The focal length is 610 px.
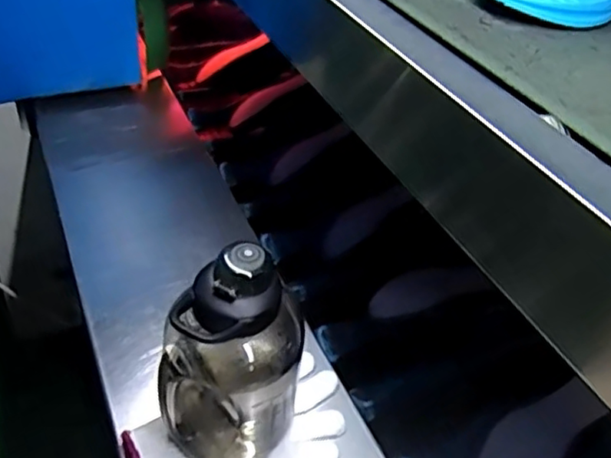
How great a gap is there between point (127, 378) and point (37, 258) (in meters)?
0.573

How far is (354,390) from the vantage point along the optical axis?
77.5 cm

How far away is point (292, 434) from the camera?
2.155 feet

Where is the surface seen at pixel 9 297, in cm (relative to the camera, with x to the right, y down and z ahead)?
(-54.7, 12.1, 118.6)

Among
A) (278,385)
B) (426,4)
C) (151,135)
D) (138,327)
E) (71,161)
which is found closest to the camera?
(426,4)

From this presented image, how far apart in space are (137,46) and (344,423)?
0.757 m

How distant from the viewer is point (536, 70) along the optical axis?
0.436 metres

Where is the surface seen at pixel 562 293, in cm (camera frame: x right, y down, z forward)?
(30.8, 7.6, 72.6)

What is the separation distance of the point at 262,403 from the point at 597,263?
412 millimetres

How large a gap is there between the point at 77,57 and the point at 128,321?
581 mm

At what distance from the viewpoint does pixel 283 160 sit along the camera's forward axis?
3.326 ft

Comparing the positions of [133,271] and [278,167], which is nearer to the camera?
[133,271]

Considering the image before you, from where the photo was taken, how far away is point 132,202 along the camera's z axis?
0.908m

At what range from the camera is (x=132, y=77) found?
111.9cm

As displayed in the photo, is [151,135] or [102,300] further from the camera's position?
[151,135]

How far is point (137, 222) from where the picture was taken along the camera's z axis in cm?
88.5

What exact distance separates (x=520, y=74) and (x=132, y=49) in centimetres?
83.6

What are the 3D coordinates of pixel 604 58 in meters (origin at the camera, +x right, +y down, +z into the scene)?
(0.241, -0.137, 0.462)

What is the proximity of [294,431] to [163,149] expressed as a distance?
54.3 centimetres

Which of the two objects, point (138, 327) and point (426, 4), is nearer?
point (426, 4)

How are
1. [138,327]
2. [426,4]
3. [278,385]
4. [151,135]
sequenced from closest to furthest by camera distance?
[426,4] → [278,385] → [138,327] → [151,135]

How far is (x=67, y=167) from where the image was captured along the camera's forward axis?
0.919 meters

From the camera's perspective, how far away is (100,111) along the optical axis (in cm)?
102.3
